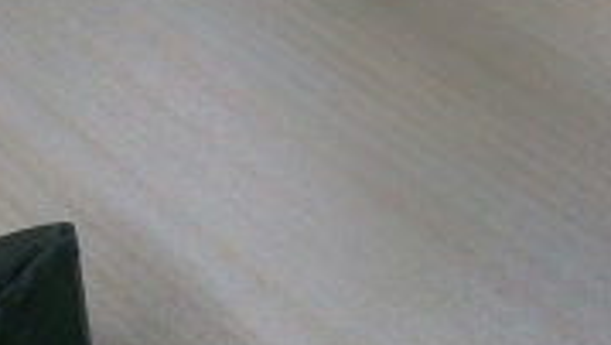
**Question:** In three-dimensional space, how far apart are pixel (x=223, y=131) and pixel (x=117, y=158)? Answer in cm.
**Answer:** 1.6cm

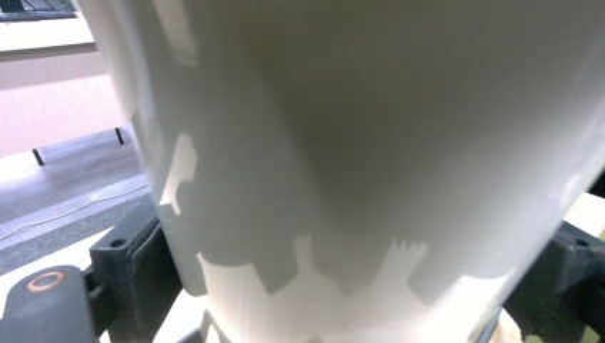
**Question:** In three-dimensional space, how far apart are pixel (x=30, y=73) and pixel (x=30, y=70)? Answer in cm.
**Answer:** 1.0cm

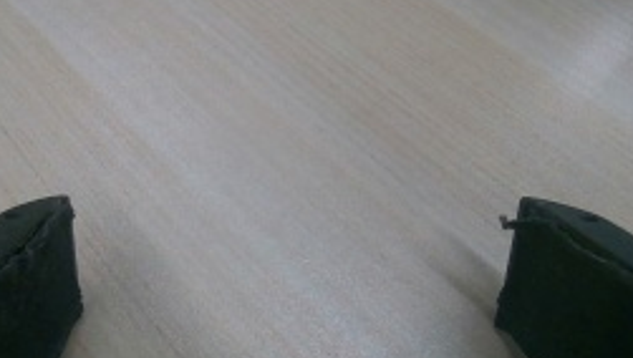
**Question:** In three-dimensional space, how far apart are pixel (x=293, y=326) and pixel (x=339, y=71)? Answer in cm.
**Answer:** 6.2cm

